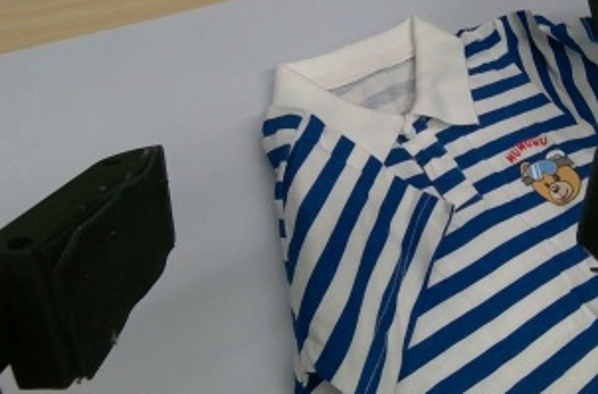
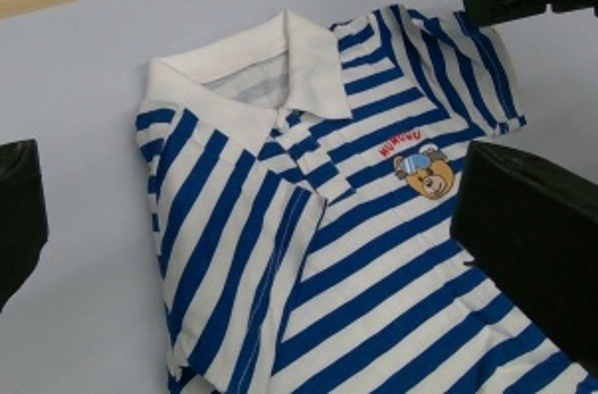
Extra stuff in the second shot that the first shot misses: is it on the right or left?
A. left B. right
B. right
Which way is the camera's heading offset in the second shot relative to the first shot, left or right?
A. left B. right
B. right
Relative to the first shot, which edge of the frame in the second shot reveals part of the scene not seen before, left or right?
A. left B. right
B. right
